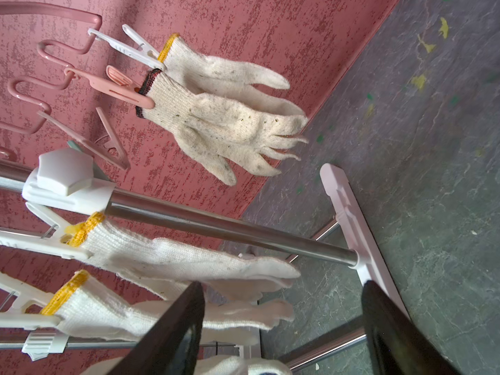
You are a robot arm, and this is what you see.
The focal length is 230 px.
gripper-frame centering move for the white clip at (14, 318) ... 16.9 centimetres to the left / 5.9 centimetres down
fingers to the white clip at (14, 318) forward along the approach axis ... 2.6 centimetres
